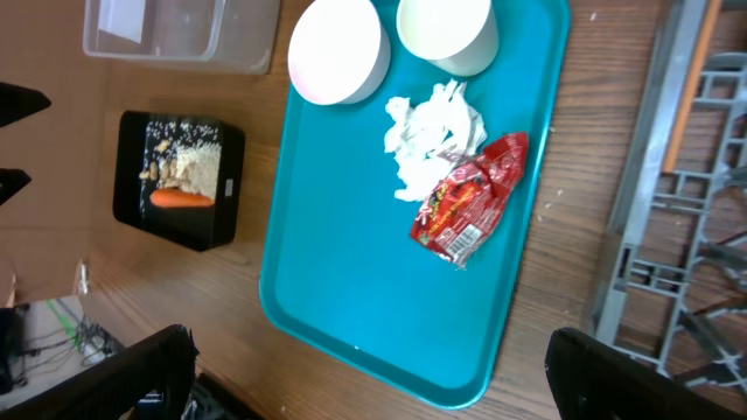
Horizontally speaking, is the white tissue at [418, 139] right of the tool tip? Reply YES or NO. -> YES.
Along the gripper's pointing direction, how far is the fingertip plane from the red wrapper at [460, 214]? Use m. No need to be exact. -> 0.24
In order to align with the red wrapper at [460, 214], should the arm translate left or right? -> right
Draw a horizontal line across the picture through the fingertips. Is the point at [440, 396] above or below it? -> Below.
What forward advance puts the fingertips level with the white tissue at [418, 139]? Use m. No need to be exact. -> 0.29
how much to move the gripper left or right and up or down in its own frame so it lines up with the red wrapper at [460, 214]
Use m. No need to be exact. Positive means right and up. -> [0.08, -0.08]
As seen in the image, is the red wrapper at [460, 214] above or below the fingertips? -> Above.
